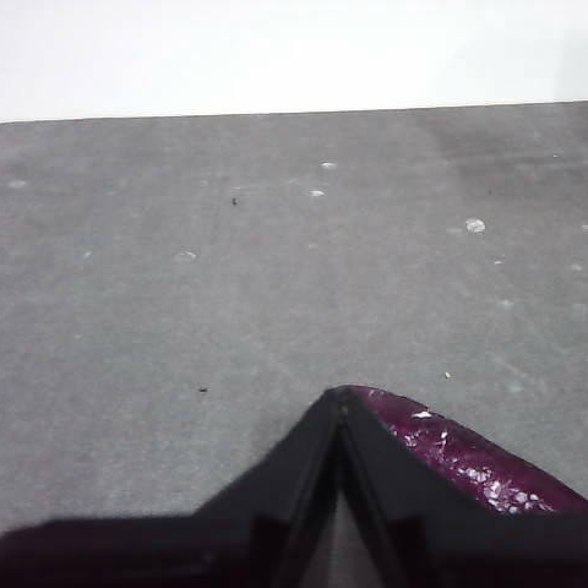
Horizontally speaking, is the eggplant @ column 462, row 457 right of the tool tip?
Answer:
yes
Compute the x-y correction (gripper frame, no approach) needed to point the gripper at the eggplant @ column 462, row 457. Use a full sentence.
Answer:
The gripper should go 4.6 cm to the right and 6.1 cm down.
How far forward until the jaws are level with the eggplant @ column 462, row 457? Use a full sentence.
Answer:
The fingertips would come level with the eggplant @ column 462, row 457 after a forward move of 7.2 cm.
